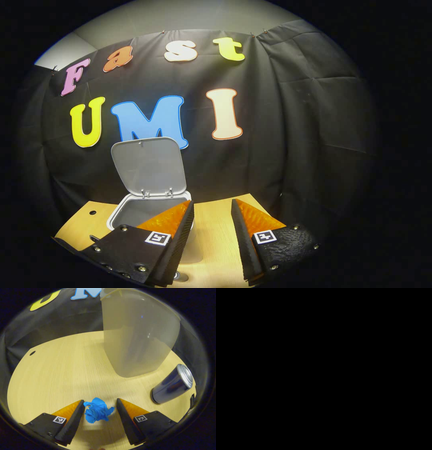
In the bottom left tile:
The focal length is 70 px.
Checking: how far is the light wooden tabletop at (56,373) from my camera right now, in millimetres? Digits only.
195
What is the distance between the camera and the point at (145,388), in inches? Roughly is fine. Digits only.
7
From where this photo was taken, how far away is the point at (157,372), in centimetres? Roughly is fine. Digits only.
23
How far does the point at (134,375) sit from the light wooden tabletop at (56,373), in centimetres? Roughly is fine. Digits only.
25
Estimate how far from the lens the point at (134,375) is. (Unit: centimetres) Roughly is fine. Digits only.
20
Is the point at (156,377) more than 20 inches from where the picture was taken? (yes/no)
no
